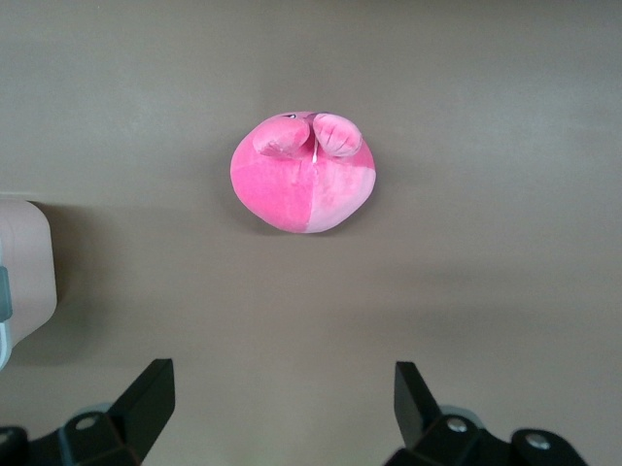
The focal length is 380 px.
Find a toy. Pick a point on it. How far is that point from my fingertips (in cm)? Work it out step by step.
Where the fingertips would meet: pixel (288, 371), depth ≈ 16.4 cm
Toy: pixel (303, 170), depth ≈ 42.3 cm
Forward = object depth - fingertip depth = 42.3 - 16.4 = 25.9 cm
Right of the fingertips ≈ 0.0 cm
Down from the fingertips ≈ -13.2 cm
Straight-line distance = √(forward² + right² + down²) = √(25.9² + 0.0² + (-13.2)²) = 29.1 cm
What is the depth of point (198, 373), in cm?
60.3
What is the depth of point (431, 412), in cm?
11.5
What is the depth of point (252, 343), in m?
0.598
